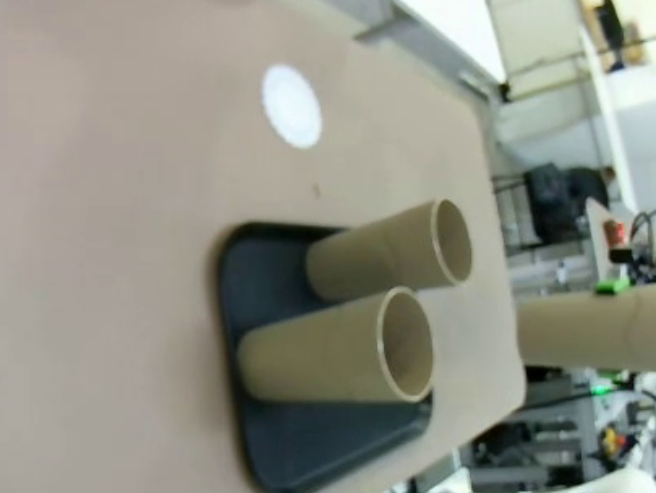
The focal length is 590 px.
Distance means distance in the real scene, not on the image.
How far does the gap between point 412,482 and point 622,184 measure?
2.76 m

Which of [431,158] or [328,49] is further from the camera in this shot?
[431,158]

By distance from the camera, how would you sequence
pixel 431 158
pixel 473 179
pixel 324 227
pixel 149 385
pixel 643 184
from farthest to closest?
pixel 643 184
pixel 473 179
pixel 431 158
pixel 324 227
pixel 149 385

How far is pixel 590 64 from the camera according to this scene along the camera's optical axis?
3305 mm

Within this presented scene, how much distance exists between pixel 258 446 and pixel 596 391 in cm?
196.6

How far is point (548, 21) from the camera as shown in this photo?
12.974 feet

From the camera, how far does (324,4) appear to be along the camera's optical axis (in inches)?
100.23

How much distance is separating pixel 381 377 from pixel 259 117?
323 millimetres

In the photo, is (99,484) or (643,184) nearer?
(99,484)

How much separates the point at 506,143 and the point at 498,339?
3.29 m

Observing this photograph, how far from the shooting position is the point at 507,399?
3.226 feet

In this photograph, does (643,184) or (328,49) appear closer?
(328,49)

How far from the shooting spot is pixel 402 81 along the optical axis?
0.90 m

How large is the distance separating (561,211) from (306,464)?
3.21m

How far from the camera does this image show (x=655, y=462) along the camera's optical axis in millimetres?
2120

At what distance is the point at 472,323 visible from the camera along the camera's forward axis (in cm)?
92.7

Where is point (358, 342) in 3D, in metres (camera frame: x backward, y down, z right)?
(-0.418, 0.069, 0.022)

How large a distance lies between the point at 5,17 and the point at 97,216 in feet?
0.58

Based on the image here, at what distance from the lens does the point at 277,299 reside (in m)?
0.57

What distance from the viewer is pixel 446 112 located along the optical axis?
3.347 feet

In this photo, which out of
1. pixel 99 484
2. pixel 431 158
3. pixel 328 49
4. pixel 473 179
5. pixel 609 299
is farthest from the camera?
pixel 473 179

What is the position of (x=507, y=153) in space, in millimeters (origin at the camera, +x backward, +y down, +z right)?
(-4094, -689, 1281)

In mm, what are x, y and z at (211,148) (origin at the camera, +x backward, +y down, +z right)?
(-542, -92, -109)
